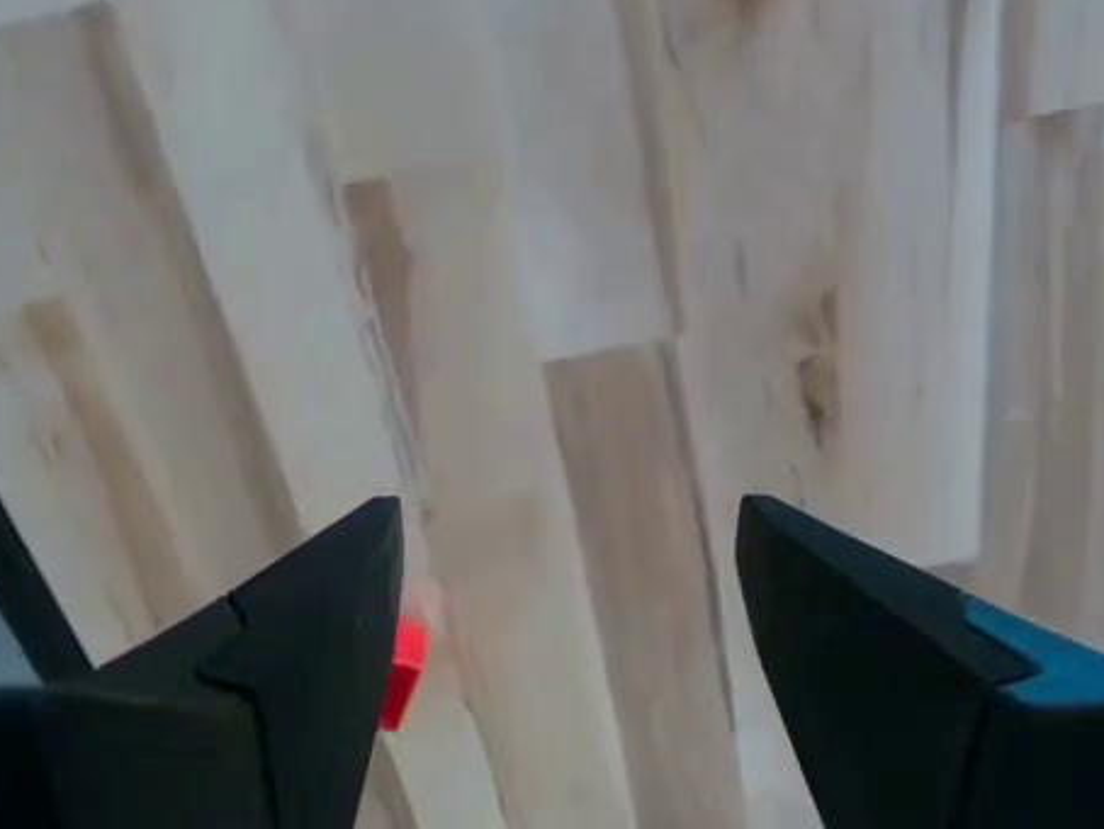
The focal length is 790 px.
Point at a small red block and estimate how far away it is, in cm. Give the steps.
Pixel: (417, 633)
Edges: (395, 730), (417, 620)
Size in the image = sqrt((417 - 395)^2 + (730 - 620)^2) = 112 px
Real size ≈ 3.6 cm
Depth = focal length * real size / size in the image = 790 * 3.6 / 112 = 25.4 cm
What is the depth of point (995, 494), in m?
0.258
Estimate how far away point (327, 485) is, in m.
0.254
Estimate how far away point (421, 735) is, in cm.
29.9
